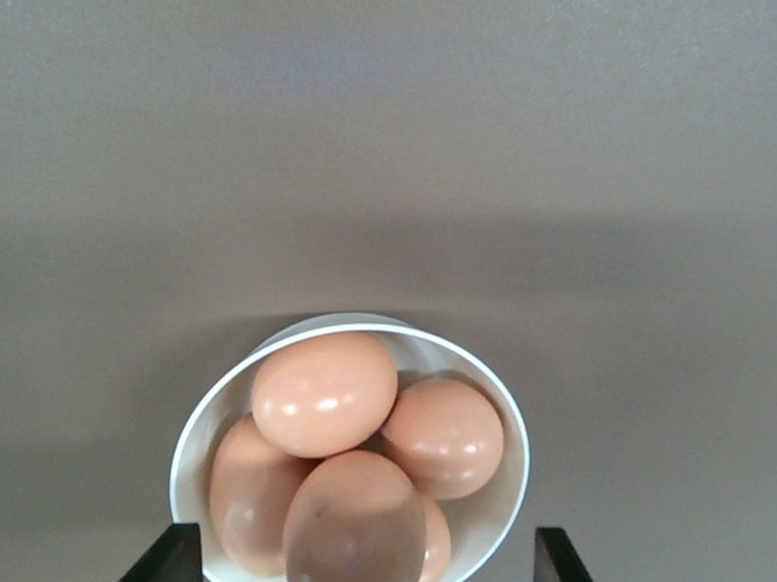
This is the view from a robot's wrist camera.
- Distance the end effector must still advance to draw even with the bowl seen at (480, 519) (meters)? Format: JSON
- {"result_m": 0.045}
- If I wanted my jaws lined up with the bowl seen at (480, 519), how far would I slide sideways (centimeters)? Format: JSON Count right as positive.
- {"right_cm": 3.7}
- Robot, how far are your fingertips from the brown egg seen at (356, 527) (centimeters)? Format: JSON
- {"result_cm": 0.9}
